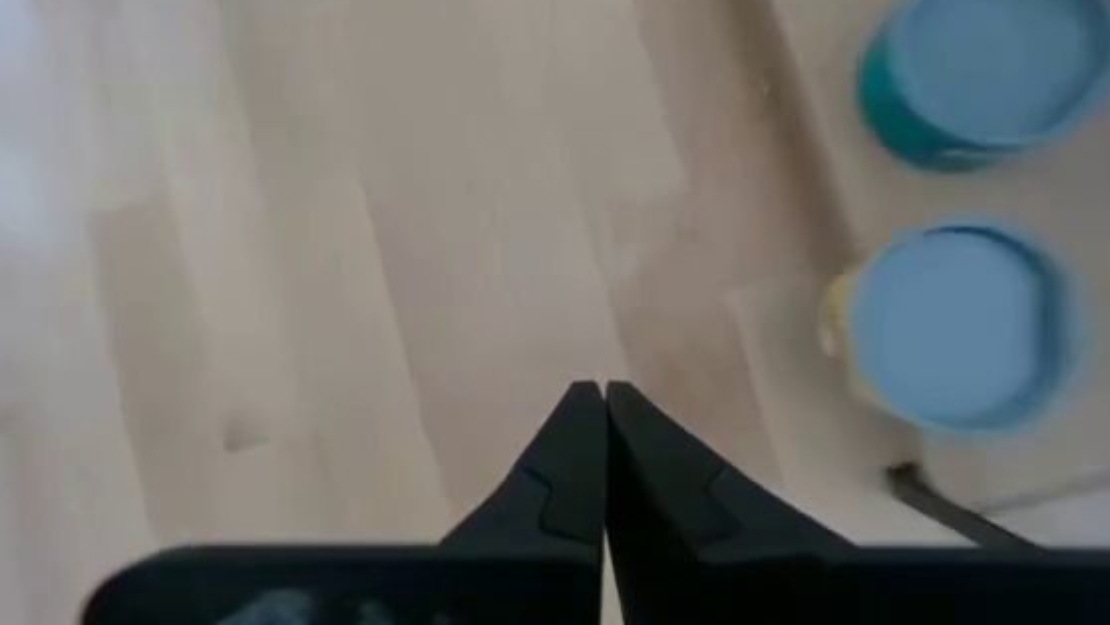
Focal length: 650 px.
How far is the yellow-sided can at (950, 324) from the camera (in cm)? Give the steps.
Actual size ≈ 6.4 cm
Edges: (950, 225), (950, 430)
Size in pixels = 430 − 225 = 205 px
Distance from the camera = focal length × actual size / size in pixels = 650 × 6.4 / 205 = 20.3 cm
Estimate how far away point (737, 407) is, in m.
0.28
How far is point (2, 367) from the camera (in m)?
0.33
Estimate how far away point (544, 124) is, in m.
0.30
